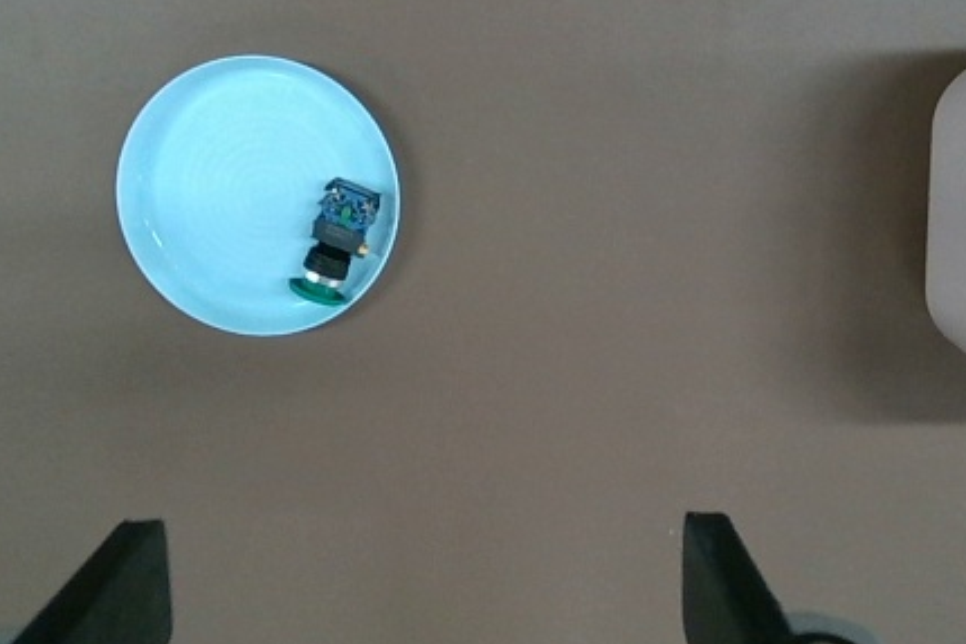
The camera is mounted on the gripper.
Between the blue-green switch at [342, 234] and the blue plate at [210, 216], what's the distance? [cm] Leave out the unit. 9.8
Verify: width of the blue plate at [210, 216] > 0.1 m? yes
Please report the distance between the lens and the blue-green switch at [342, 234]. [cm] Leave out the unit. 55.5
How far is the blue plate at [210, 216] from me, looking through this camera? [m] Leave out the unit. 0.583
